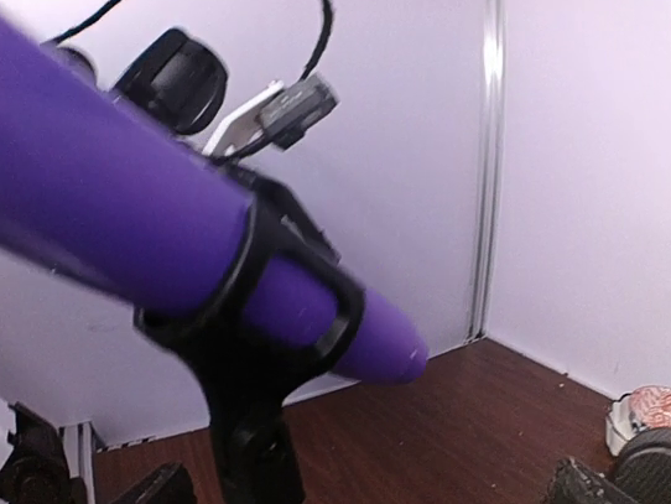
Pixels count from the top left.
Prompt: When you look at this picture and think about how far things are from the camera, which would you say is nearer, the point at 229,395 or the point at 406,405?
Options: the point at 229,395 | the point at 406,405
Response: the point at 229,395

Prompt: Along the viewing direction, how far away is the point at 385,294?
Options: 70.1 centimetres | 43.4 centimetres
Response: 70.1 centimetres

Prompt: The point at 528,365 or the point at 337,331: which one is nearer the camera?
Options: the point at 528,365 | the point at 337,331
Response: the point at 337,331

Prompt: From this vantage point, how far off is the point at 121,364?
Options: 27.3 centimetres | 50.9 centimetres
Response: 50.9 centimetres

